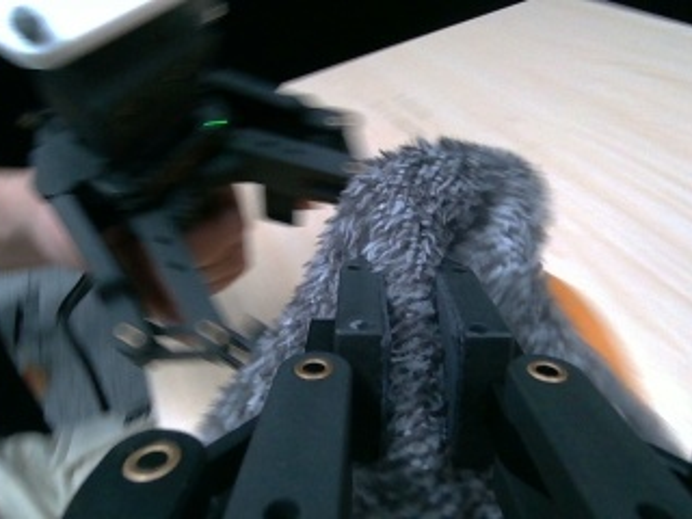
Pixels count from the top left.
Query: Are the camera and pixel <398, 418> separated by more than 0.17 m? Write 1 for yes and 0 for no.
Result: 0
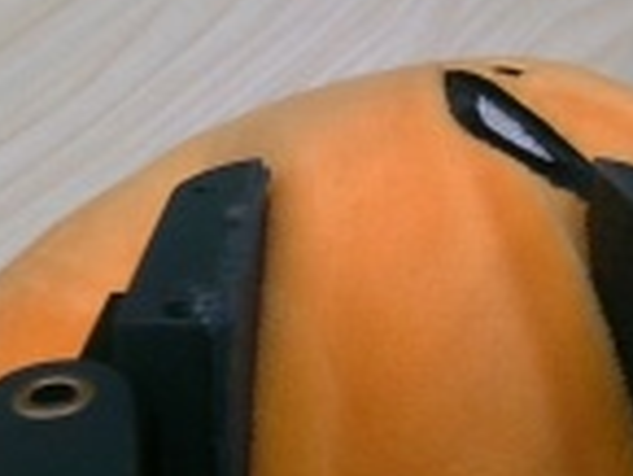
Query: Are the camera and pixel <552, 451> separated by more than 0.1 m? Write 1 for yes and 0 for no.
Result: 0
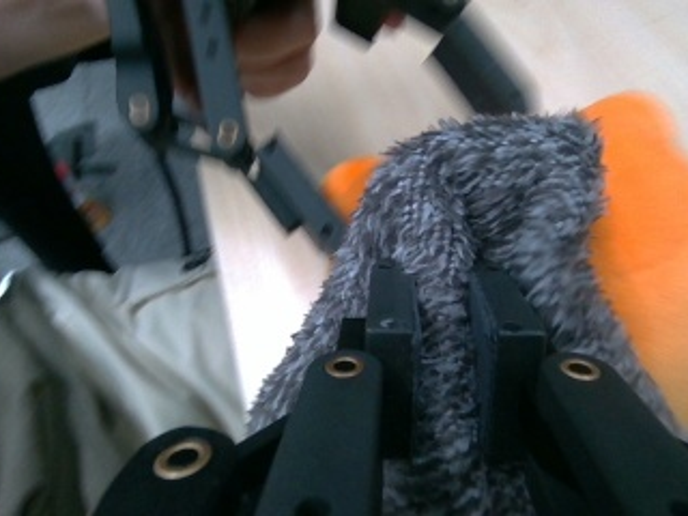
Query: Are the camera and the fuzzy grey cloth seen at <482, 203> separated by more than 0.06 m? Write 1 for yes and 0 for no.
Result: 1
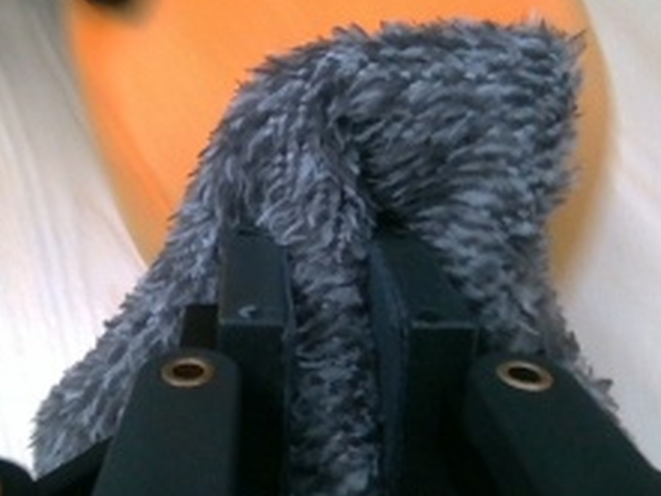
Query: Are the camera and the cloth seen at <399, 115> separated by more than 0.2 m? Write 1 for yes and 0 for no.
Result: 0
